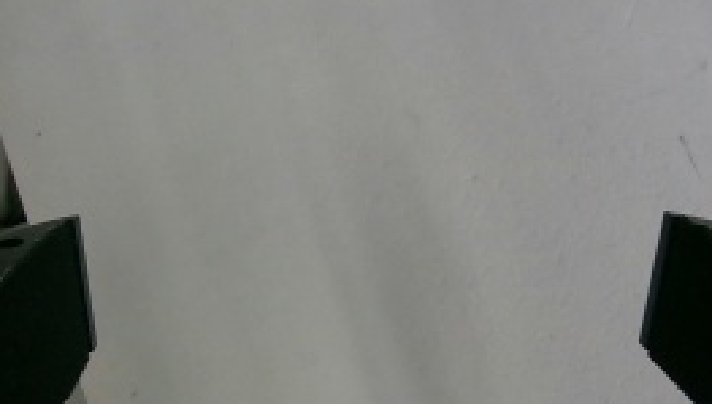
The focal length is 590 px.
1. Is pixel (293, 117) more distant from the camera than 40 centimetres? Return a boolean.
false
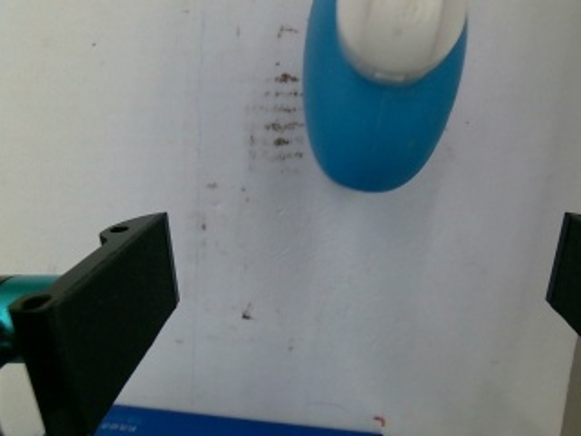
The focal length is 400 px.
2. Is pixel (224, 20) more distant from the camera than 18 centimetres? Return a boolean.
true
